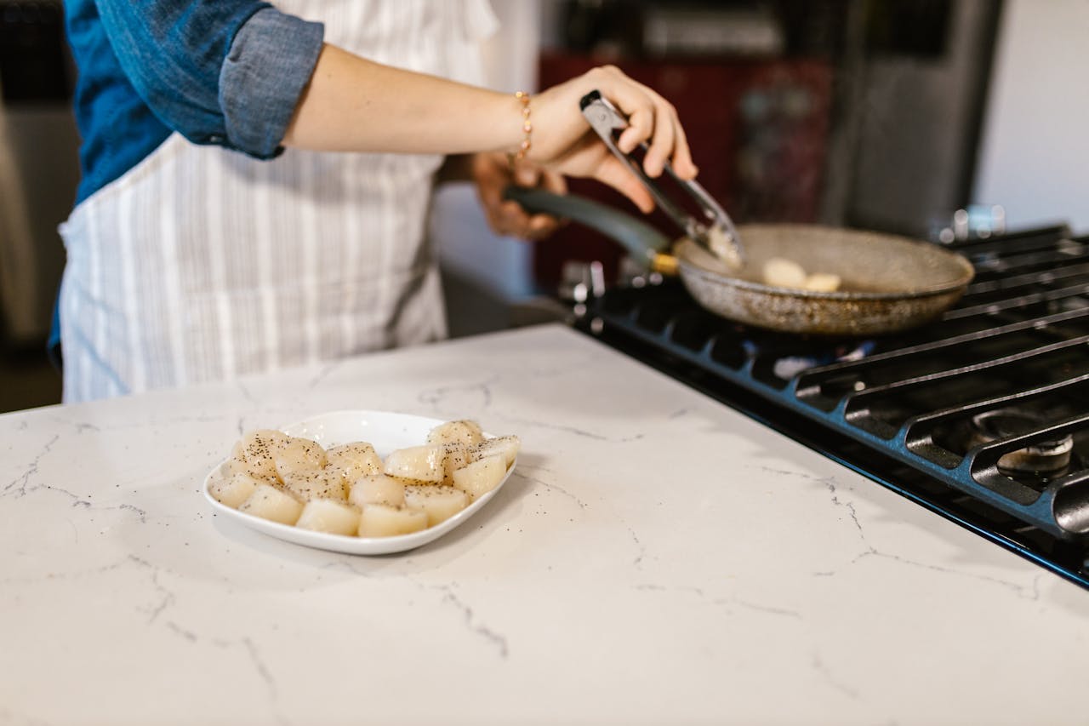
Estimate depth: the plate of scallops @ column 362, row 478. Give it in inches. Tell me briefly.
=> It's roughly 36.1 inches from the lens.
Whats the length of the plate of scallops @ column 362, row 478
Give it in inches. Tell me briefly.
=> close to 7.9 inches
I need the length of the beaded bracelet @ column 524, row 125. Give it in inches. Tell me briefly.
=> Looks like 2.1 inches.
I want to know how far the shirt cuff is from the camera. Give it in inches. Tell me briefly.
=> It's about 41.3 inches away.
